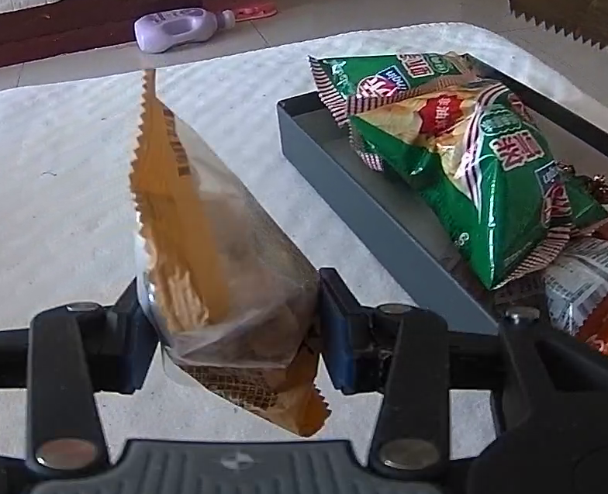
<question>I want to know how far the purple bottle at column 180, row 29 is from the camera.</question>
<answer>~1701 mm</answer>
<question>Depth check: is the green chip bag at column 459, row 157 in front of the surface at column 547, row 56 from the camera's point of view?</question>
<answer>yep</answer>
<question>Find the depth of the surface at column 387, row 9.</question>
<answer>~1999 mm</answer>
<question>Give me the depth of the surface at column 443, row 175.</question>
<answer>~287 mm</answer>
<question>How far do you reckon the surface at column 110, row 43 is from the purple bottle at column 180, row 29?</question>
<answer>~292 mm</answer>
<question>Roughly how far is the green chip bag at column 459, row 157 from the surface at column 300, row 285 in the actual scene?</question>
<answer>~164 mm</answer>
